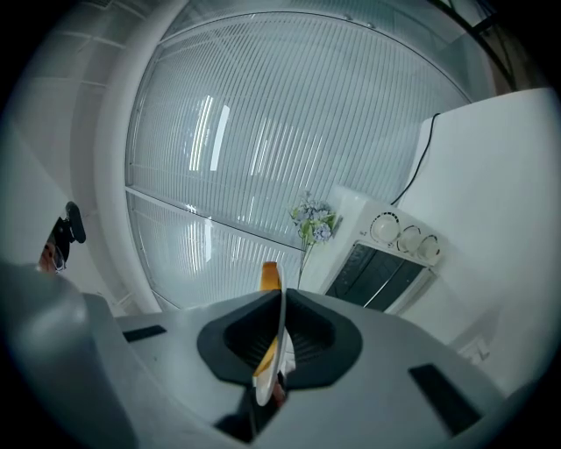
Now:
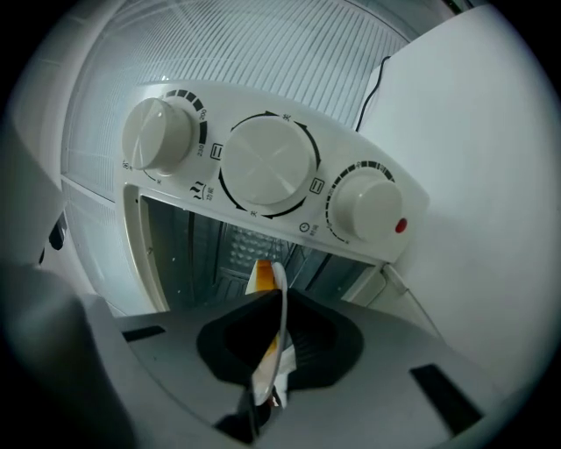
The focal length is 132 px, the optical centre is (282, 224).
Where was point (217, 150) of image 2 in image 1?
[400, 235]
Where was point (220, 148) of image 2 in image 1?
[401, 235]
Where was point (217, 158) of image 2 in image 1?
[399, 237]
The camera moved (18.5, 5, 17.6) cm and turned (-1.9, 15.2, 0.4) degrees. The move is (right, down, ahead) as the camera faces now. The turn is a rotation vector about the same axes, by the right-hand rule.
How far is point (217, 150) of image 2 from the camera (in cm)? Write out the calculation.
In image 1: (400, 235)
Lens distortion: too large to triangulate
Estimated depth ≈ 5.9 cm
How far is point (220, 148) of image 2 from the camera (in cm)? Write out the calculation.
In image 1: (401, 235)
Lens distortion: too large to triangulate
Estimated depth ≈ 5.9 cm
